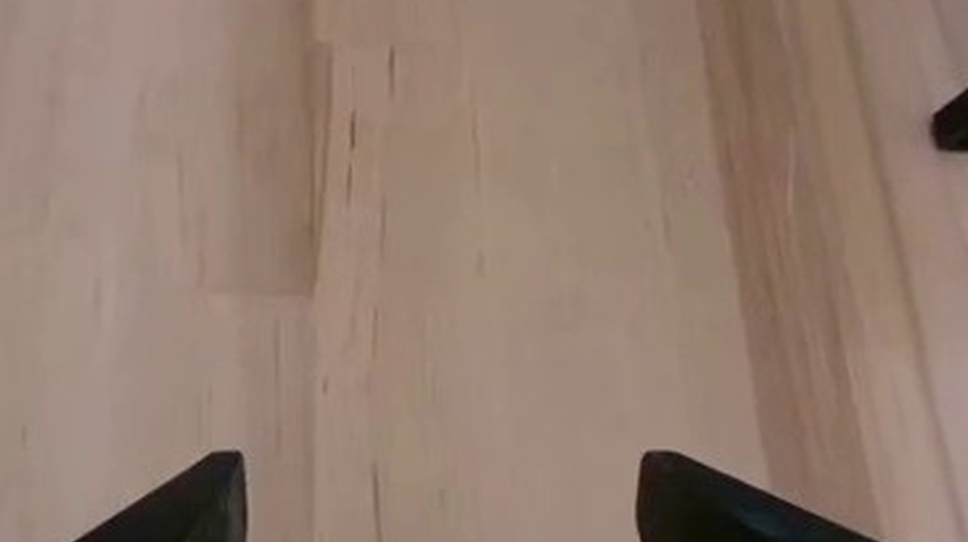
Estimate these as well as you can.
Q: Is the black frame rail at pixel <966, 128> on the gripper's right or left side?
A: right
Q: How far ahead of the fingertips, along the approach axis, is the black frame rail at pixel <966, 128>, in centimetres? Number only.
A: 15.1
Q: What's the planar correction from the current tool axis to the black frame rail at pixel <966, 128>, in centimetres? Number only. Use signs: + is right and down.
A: [15.7, -2.7]
